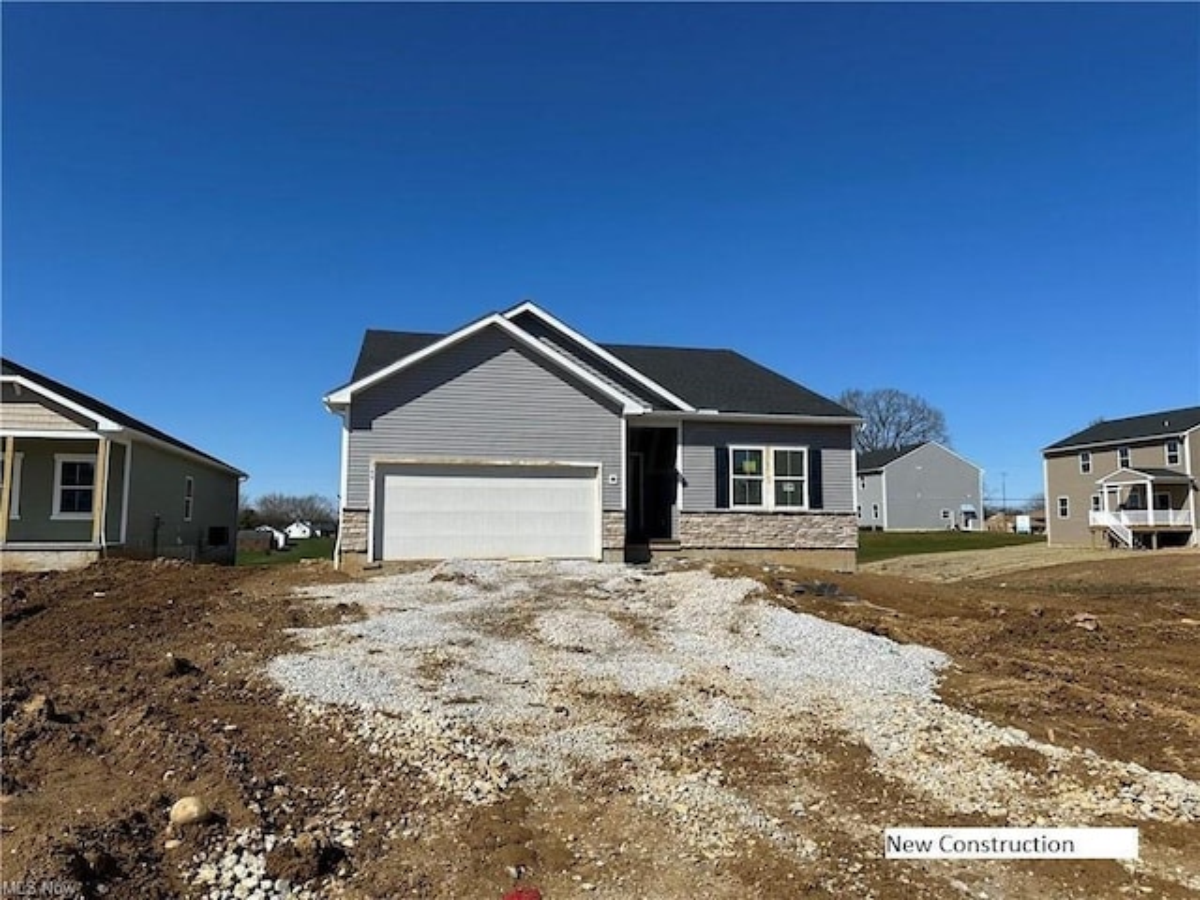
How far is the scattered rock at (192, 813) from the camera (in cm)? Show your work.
Opposite edges: (169, 811), (210, 811)
Physical size ≈ 23.1 cm
Apparent size = 210 - 169 = 41 px
Focal length ≈ 830 px
Distance from the camera = focal length × physical size / apparent size = 830 × 23.1 / 41 = 467.6 cm
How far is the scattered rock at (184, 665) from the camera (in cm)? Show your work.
Opposite edges: (163, 669), (201, 669)
Physical size ≈ 35.6 cm
Apparent size = 201 - 163 = 38 px
Distance from the camera = focal length × physical size / apparent size = 830 × 35.6 / 38 = 777.6 cm
